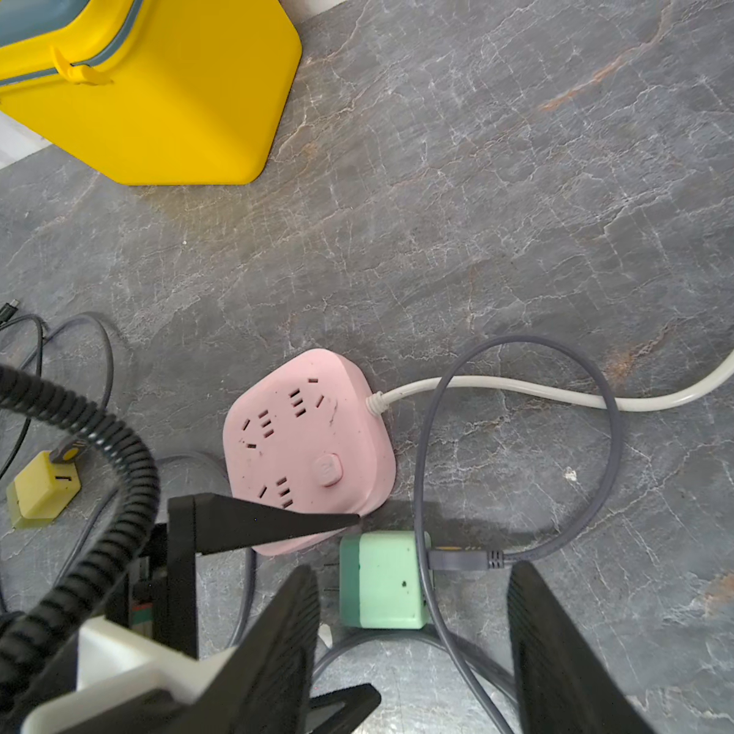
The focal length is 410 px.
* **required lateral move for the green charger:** left
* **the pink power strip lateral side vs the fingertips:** left
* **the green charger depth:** 8.1 inches
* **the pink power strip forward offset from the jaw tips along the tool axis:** 5.0 inches
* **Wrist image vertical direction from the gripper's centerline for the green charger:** down
